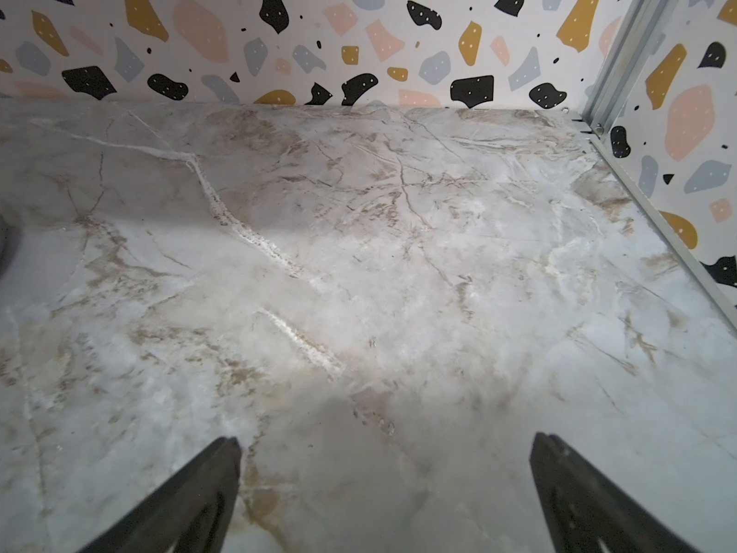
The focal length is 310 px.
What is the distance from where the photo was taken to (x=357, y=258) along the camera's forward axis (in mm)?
228

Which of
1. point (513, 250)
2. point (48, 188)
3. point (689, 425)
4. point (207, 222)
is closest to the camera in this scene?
point (689, 425)

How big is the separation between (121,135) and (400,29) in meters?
0.325

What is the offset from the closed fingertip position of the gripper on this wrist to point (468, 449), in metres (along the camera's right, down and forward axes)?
(0.042, 0.029, 0.053)

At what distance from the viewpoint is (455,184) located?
0.915ft

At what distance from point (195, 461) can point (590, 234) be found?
27.9cm

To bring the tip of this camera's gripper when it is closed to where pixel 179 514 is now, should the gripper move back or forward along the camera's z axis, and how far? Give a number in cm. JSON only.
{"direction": "back", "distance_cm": 2.3}

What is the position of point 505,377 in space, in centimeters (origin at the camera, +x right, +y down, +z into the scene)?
(7.7, 5.3, 16.9)

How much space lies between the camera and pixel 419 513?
0.441 ft

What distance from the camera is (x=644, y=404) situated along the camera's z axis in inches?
6.14

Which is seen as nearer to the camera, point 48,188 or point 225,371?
point 225,371

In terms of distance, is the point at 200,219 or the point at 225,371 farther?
the point at 200,219

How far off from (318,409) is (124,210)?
23.2 centimetres

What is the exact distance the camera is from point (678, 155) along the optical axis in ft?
0.966

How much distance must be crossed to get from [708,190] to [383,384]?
0.347 m

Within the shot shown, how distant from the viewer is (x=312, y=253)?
23.2cm

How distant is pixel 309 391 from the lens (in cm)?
16.9

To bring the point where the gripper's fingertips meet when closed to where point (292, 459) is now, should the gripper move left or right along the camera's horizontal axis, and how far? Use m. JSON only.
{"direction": "left", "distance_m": 0.043}

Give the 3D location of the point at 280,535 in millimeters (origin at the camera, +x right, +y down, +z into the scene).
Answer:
(-36, 101, 133)

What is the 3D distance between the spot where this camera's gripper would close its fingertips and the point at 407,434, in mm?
64

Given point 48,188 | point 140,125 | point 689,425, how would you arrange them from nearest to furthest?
1. point 689,425
2. point 48,188
3. point 140,125

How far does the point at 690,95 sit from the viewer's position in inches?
11.11

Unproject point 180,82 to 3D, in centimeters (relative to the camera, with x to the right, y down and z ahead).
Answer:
(-24.3, -23.5, 41.9)

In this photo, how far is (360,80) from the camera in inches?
15.69

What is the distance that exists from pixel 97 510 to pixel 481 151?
359 mm

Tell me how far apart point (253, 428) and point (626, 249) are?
0.278 meters

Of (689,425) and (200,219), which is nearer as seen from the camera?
(689,425)
